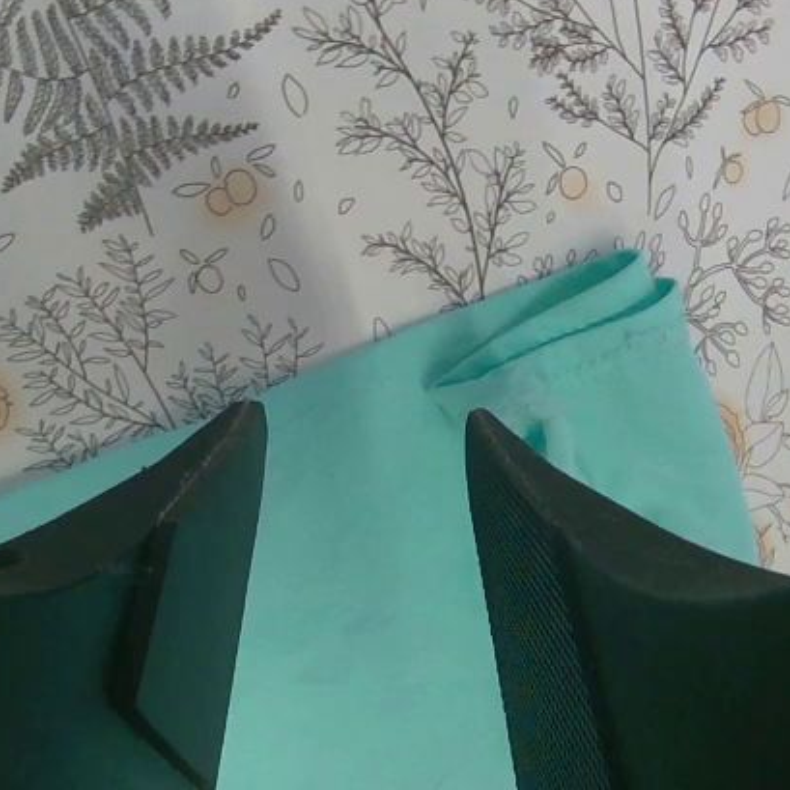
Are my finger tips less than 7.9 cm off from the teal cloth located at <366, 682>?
nope
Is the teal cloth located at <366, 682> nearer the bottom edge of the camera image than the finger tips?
yep
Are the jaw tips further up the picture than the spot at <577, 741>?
yep
